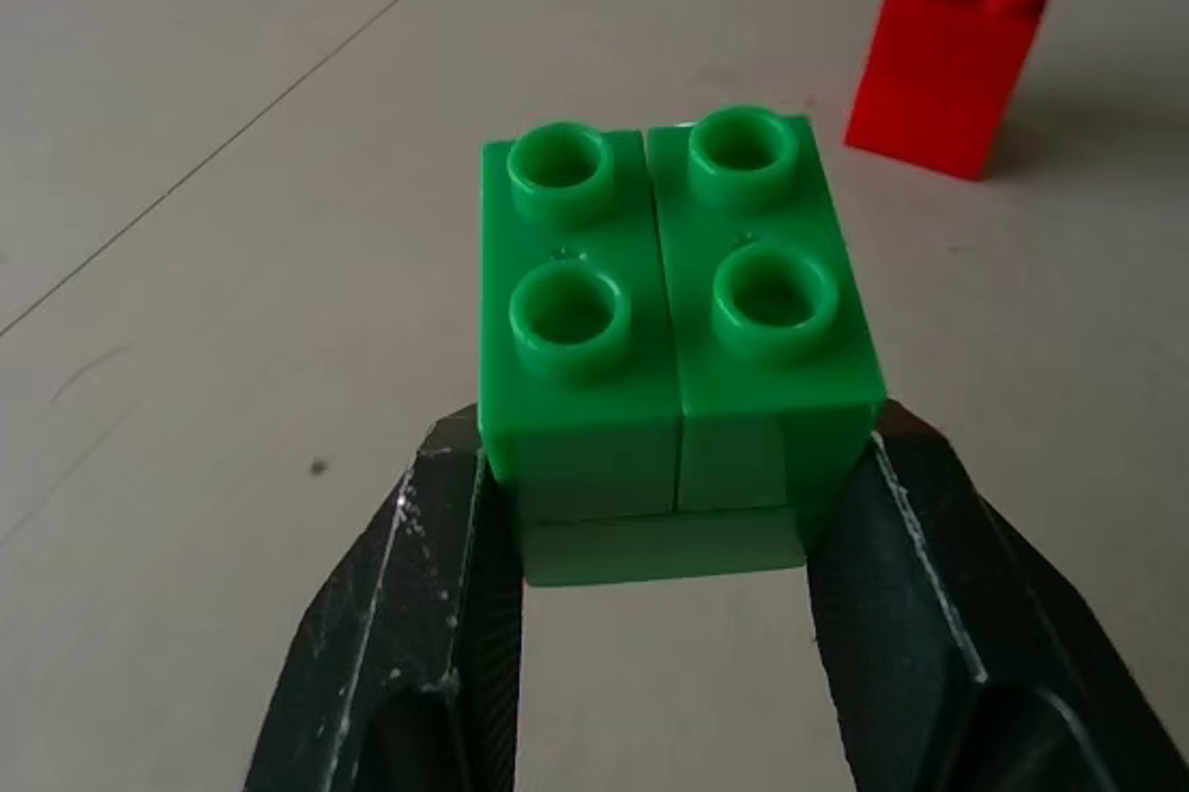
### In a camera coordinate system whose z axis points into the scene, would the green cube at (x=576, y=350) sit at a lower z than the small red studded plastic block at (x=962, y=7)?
yes

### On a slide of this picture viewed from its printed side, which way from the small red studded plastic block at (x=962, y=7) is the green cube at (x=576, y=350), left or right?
left

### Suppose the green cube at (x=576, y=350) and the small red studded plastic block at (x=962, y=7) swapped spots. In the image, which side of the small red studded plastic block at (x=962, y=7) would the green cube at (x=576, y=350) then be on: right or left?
right

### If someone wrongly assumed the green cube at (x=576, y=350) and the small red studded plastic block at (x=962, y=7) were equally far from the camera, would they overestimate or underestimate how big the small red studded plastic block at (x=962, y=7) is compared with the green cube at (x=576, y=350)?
underestimate

